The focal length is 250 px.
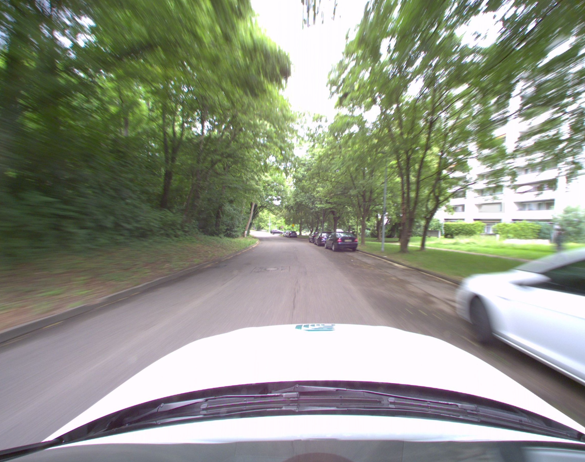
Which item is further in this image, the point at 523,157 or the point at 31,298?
the point at 523,157

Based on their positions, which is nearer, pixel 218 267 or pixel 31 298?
pixel 31 298

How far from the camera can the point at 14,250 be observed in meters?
5.95

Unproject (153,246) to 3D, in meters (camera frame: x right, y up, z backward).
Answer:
(-5.93, -0.65, -11.24)

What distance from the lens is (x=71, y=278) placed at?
6.19 m

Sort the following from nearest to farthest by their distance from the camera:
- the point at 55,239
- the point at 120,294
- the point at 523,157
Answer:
1. the point at 120,294
2. the point at 55,239
3. the point at 523,157

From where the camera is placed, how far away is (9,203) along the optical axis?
643cm

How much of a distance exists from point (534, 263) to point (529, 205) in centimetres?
4598

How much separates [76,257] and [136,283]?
203 cm

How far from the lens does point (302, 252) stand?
17474 millimetres

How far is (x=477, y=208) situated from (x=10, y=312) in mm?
53339

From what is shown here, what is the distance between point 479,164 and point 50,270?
66.0ft

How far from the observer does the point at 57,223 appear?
8.04 m

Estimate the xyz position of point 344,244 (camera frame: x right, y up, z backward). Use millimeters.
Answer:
(3670, -917, -16721)

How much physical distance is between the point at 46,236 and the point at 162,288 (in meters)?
3.24

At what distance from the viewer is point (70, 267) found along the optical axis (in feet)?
21.9

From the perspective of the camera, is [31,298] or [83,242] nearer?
[31,298]

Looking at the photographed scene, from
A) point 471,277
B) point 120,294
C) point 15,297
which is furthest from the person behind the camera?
point 120,294

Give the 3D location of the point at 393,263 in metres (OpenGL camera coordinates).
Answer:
(4.57, -1.44, -10.78)

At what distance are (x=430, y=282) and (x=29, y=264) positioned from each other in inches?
387

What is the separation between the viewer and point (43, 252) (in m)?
6.70

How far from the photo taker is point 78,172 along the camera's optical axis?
1100 cm

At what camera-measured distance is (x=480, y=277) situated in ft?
10.6
